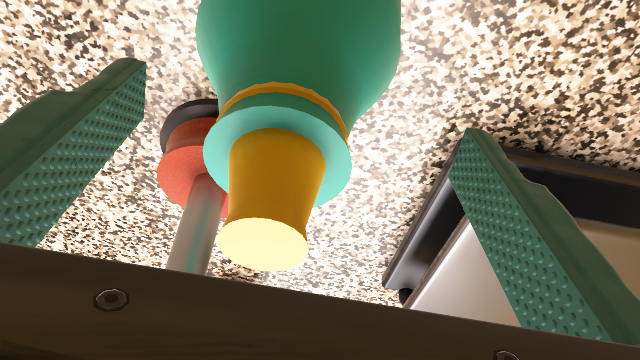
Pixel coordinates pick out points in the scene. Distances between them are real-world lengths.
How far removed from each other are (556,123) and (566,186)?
6.4 centimetres

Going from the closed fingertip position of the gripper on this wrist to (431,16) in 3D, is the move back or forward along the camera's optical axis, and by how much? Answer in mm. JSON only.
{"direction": "forward", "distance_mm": 150}

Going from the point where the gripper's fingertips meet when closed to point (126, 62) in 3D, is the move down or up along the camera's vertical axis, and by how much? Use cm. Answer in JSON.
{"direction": "up", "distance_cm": 2.0}

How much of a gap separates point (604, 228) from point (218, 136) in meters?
0.347

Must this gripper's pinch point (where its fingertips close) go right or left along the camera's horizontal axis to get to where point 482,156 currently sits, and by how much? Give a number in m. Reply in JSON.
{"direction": "right", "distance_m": 0.066}

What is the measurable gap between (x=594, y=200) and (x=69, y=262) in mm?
478

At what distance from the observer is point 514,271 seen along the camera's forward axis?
14.9 centimetres

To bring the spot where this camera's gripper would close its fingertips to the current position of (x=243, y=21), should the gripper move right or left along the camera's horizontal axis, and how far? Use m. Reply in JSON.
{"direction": "left", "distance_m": 0.027}

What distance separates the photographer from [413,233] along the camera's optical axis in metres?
0.516

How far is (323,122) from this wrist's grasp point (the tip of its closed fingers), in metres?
0.023

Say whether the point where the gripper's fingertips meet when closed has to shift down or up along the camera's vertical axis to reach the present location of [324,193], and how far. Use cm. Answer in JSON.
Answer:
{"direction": "down", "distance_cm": 2.9}

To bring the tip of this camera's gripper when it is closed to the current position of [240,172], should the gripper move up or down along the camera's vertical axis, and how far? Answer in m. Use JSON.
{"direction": "down", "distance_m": 0.021}

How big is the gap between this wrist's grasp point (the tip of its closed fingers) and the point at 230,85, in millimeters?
35

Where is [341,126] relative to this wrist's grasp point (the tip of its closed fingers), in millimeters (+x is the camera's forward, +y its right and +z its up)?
(-4, 14, -2)

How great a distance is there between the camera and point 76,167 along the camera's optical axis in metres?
0.144

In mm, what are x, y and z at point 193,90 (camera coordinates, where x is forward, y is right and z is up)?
(420, -105, 74)

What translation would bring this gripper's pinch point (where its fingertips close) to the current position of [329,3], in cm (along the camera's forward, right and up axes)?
(0.8, 1.0, 5.1)

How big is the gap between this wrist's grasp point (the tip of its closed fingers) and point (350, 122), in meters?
0.022

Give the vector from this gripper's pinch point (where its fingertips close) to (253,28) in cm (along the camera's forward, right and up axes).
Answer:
(0.6, -2.2, 4.0)

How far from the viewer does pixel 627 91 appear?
391 millimetres
